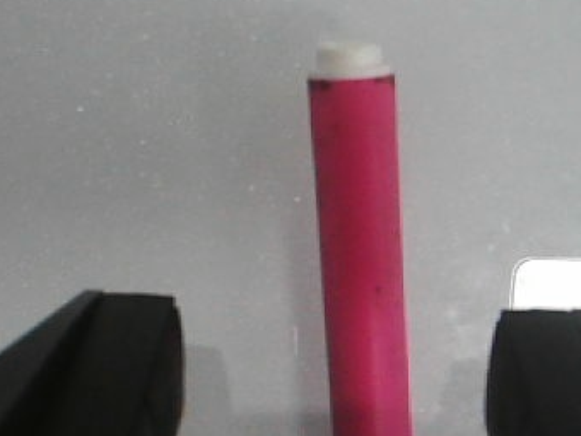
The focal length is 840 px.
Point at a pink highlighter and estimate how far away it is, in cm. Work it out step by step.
Pixel: (354, 103)
Edge pixels: (325, 309), (403, 305)
Size in the image = sqrt((403 - 325)^2 + (309 - 305)^2) = 78 px
Physical size ≈ 1.4 cm
Depth = focal length * physical size / size in the image = 840 * 1.4 / 78 = 15.1 cm
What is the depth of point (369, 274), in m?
0.15
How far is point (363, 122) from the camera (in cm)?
14.1
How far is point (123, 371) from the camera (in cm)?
9.5
